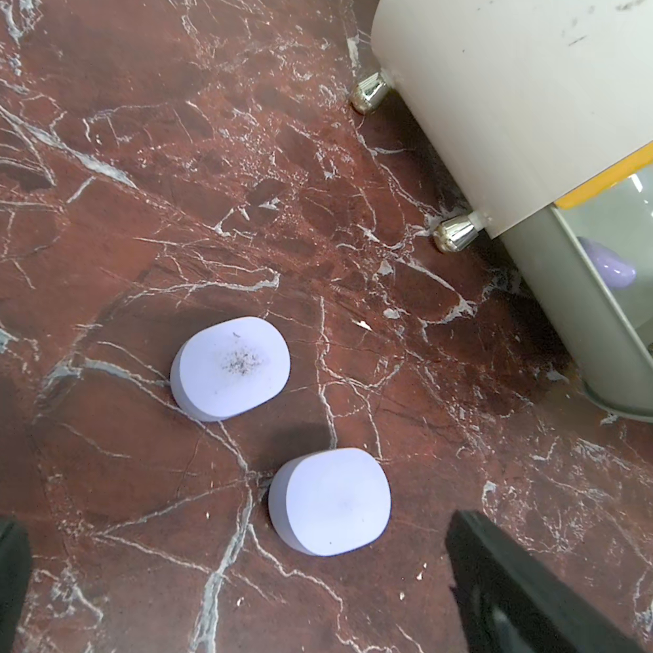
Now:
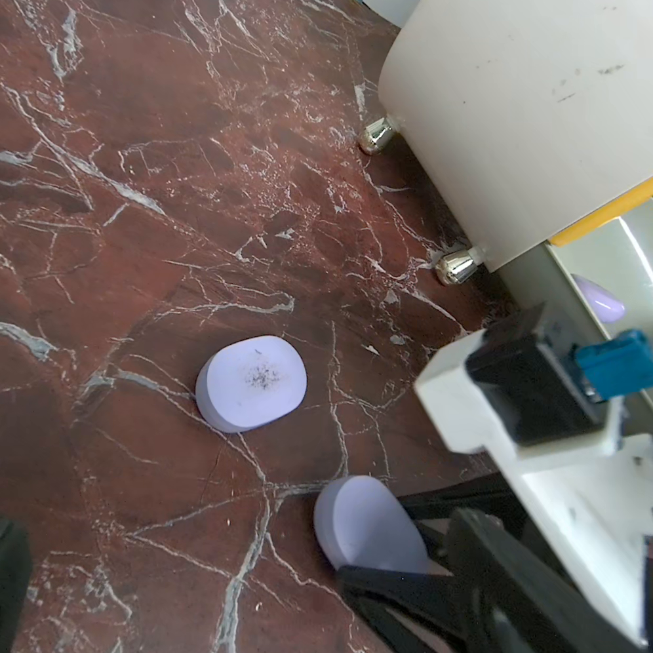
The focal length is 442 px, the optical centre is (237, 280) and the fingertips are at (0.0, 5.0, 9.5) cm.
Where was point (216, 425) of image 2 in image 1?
[193, 414]
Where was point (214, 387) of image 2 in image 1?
[188, 374]
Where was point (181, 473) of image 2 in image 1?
[155, 466]
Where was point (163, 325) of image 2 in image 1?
[135, 308]
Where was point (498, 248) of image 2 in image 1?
[501, 212]
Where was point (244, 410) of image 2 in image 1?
[221, 398]
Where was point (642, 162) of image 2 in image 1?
out of view
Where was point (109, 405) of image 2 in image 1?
[75, 397]
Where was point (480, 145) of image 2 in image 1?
[480, 99]
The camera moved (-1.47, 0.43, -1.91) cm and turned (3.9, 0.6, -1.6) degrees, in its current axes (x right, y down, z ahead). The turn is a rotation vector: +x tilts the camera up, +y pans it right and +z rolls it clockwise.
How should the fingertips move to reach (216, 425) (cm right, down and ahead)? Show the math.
Match in image 1: (193, 414)
Lens distortion: small
With the camera's turn undone = (193, 414) rotated by (-3.9, -0.6, 1.6) degrees = (183, 446)
Parallax in x = 183 - 216 = -33 px
Pixels from centre = 183 - 237 = -54 px
Depth = (focal length * move right - pixels from centre * move ahead) / parallax = (442 * (-1.47) - (-54) * (-1.91)) / (-33) = (-649.74 - 103.14) / (-33) = -752.88 / (-33) = 22.8 cm
Right of the camera: about -1.1 cm
Down from the camera: about 7.0 cm
From the fingertips = (right, down, depth) - fingertips = (-1.1, 7.0, 22.8) - (0.0, 5.0, 9.5) = (-1.1, 2.0, 13.3) cm
Between the fingers? no
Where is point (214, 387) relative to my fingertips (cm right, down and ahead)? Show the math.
Match in image 1: (188, 374)
Lens distortion: small
With the camera's turn undone = (188, 374) rotated by (-3.9, -0.6, 1.6) degrees = (179, 405)
Parallax in x = 179 - 214 = -35 px
Pixels from centre = 179 - 237 = -58 px
Depth = (focal length * move right - pixels from centre * move ahead) / parallax = (442 * (-1.47) - (-58) * (-1.91)) / (-35) = (-649.74 - 110.78) / (-35) = -760.52 / (-35) = 21.7 cm
Right of the camera: about -1.2 cm
Down from the camera: about 4.9 cm
From the fingertips = (right, down, depth) - fingertips = (-1.2, 4.9, 21.7) - (0.0, 5.0, 9.5) = (-1.2, -0.1, 12.2) cm
Between the fingers? no
